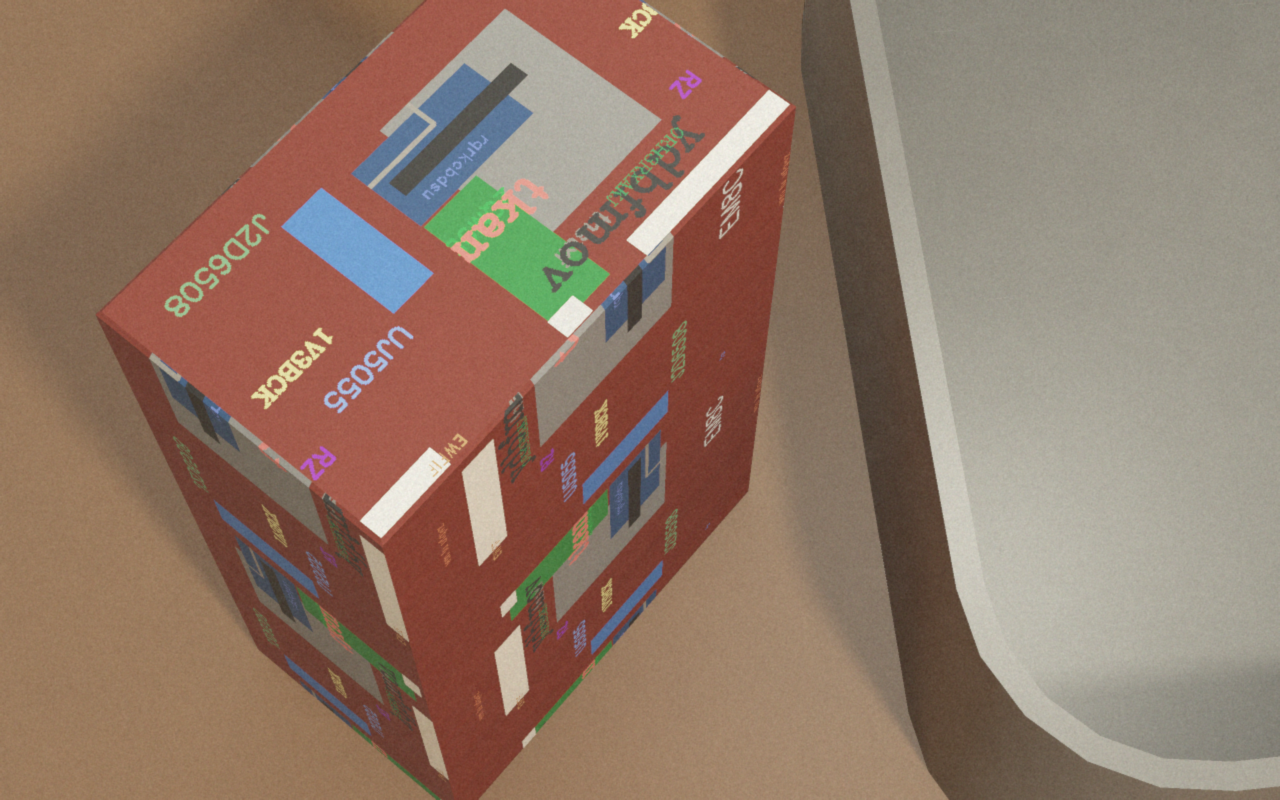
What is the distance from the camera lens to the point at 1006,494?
49.4cm

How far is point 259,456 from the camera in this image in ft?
1.087

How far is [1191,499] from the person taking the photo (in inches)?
19.45

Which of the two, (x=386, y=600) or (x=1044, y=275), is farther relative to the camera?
(x=1044, y=275)

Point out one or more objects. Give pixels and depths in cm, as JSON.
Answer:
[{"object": "box", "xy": [471, 362], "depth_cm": 33.2}]

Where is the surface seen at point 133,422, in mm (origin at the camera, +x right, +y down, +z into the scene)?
(-115, 5, 504)

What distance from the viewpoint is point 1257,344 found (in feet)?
1.674

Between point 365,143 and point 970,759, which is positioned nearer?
point 365,143

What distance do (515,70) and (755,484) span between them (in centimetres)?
16.8

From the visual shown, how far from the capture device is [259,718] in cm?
47.5

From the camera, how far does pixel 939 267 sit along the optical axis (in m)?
0.518

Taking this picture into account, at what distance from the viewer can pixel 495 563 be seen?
0.371 m

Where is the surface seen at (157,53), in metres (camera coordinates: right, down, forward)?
(-0.119, -0.085, 0.546)

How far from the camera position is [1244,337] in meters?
0.511

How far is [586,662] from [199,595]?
0.288ft

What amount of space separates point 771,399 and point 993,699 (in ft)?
0.394

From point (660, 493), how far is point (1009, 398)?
10.9 cm

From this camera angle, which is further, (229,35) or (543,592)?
(229,35)
